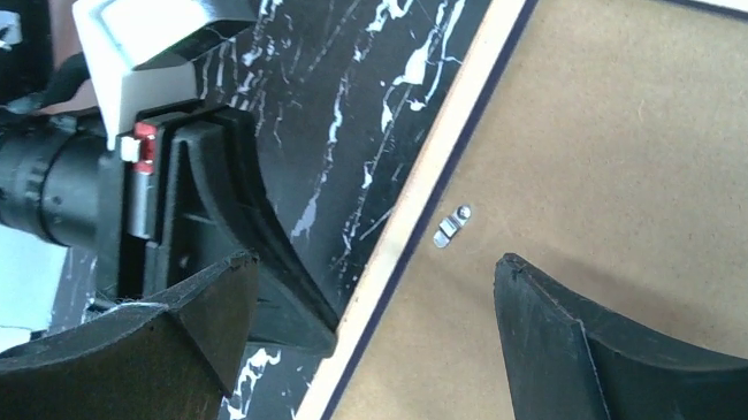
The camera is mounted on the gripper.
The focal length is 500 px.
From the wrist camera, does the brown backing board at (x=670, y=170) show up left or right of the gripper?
right
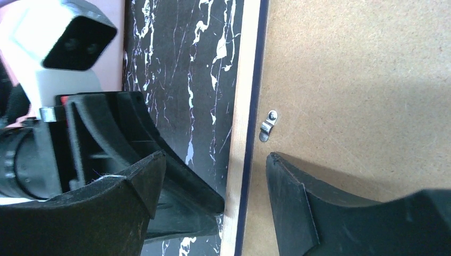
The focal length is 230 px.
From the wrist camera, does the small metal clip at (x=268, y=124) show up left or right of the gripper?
right
